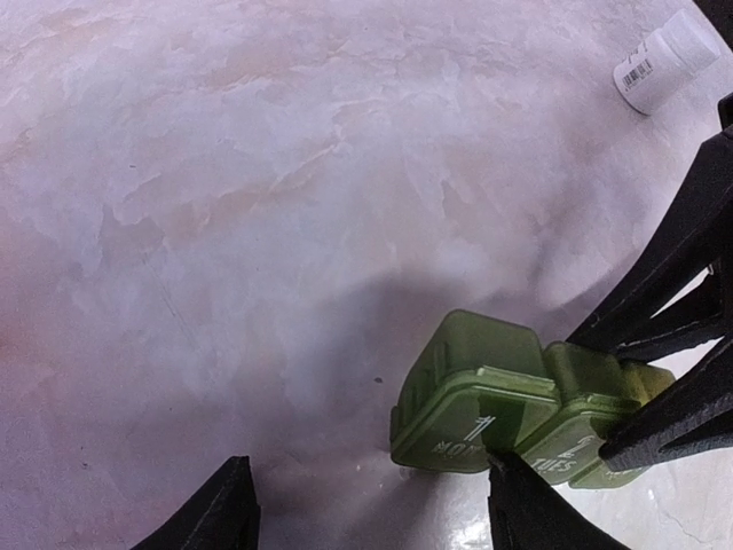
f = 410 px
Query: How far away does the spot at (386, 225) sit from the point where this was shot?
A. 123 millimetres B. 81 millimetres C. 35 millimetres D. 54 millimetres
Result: A
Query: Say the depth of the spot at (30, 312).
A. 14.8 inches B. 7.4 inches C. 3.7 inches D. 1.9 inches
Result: C
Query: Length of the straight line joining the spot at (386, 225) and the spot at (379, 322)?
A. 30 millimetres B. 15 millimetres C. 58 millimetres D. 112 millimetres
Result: A
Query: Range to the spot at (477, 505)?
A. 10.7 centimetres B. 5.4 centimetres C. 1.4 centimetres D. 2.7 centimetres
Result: A
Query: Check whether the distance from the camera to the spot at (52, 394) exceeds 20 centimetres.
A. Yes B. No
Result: B
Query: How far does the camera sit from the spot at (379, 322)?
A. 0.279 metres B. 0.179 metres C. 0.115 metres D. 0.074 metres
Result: C
